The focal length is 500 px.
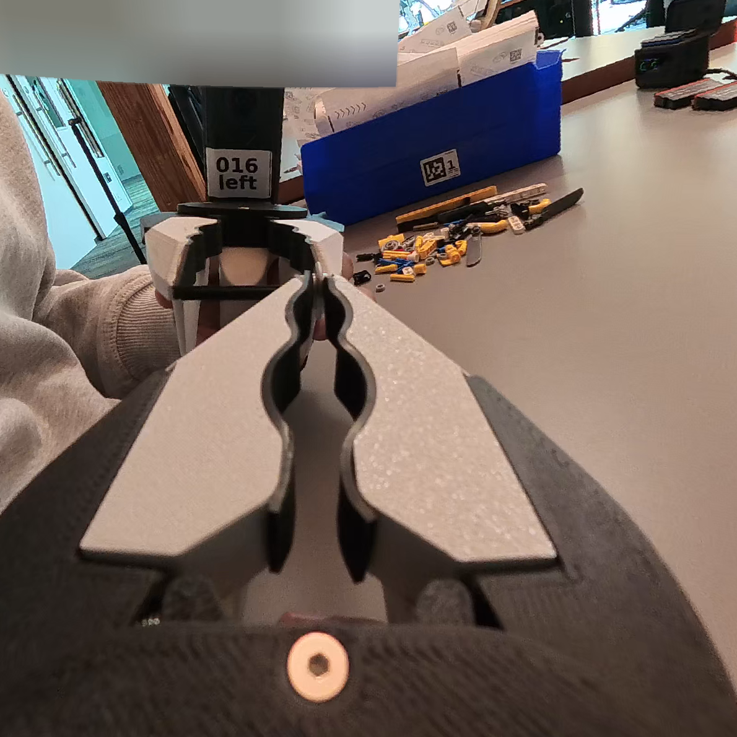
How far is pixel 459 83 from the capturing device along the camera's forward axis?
1.626 ft

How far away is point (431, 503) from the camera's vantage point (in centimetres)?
7.4

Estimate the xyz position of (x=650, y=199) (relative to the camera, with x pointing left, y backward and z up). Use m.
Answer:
(-0.215, -0.397, 0.135)

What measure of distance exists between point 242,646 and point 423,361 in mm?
60

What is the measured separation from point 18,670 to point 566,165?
57.6 centimetres

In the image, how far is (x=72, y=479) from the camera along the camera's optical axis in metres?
0.07

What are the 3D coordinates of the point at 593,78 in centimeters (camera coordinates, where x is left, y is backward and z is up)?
(-33.2, -74.1, 44.0)

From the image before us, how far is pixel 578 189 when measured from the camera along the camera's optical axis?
0.43 m

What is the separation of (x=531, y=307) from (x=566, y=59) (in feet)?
2.70

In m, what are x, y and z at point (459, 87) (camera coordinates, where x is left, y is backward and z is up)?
(-0.091, -0.496, 0.292)

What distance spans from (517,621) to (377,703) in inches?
0.79

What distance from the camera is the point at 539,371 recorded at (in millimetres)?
271

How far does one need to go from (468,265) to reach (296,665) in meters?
0.37

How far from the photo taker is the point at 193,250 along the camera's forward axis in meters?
0.17

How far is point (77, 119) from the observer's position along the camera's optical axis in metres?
2.82

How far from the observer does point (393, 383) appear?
3.71 inches

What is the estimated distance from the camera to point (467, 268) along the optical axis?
1.291 ft
